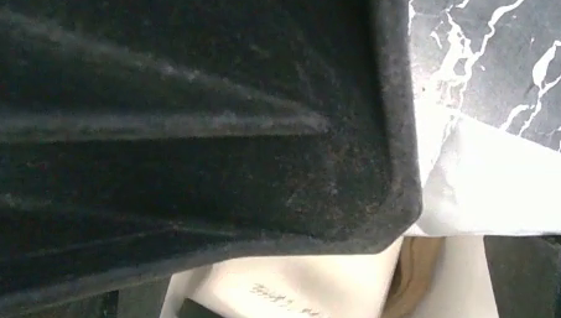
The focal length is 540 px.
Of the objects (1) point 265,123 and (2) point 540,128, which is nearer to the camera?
(1) point 265,123

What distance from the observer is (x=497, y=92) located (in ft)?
1.071

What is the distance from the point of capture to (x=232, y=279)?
0.200 metres

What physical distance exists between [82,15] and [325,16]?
0.020 metres

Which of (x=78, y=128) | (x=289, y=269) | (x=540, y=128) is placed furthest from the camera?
(x=540, y=128)

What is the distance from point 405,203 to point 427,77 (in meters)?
0.269

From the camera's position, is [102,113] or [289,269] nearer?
[102,113]

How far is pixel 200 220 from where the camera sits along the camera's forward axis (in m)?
0.068

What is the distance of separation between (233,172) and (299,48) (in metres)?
0.018

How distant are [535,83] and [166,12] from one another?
1.085ft

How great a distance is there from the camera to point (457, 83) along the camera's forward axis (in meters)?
0.327

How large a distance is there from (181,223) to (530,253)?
0.241 feet

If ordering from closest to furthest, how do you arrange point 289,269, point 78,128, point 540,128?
1. point 78,128
2. point 289,269
3. point 540,128

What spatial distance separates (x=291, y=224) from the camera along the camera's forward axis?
0.074 meters

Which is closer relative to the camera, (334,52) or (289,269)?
(334,52)

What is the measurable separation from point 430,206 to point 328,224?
22mm

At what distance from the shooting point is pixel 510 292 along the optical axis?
118 millimetres

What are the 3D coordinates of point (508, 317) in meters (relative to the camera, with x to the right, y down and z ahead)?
(0.053, 0.037, 0.120)

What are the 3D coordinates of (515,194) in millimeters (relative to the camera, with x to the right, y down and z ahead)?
(38, 6, 84)

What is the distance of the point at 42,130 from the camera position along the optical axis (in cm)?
4.2

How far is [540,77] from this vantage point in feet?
1.064

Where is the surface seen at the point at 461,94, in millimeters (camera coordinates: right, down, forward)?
(115, -41, 327)

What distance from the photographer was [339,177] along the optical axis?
0.068 meters
